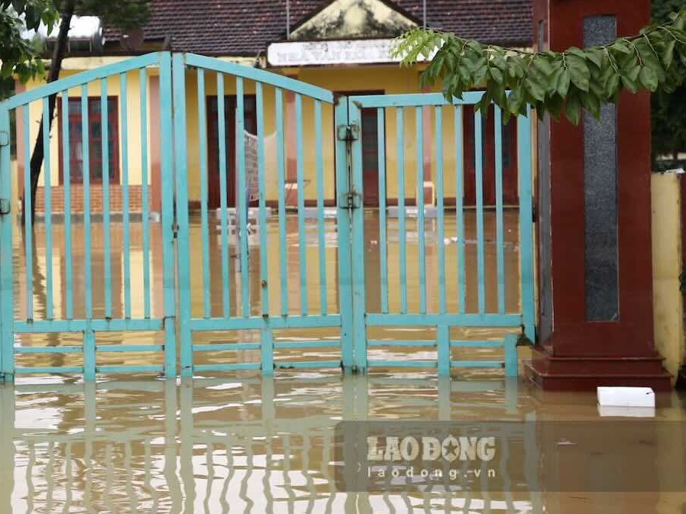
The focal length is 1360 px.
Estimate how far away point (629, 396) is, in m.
7.664
